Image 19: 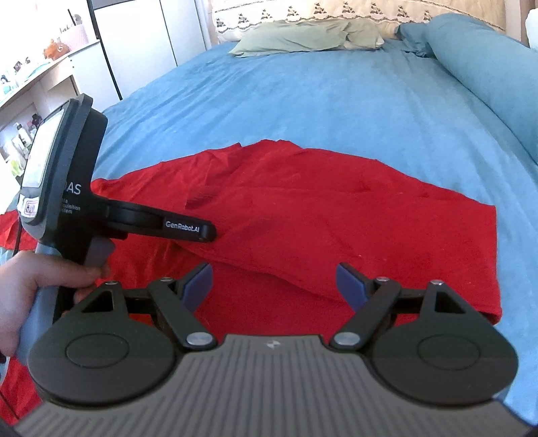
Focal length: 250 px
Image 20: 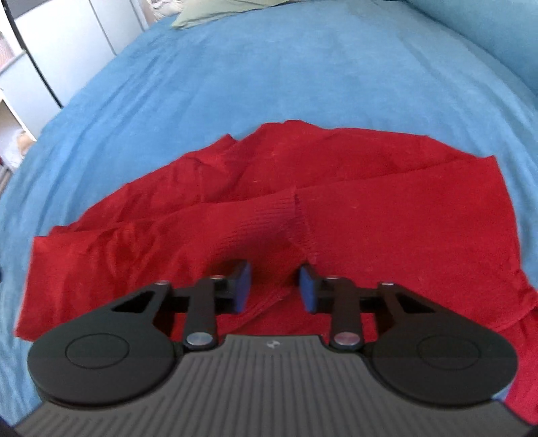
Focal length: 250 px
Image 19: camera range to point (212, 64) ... 87 centimeters
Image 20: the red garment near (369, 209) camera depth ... 16 centimeters
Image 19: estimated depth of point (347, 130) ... 35 centimeters
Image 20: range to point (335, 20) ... 46 centimeters
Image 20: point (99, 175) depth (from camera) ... 27 centimeters
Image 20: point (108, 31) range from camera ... 84 centimeters
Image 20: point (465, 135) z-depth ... 20 centimeters
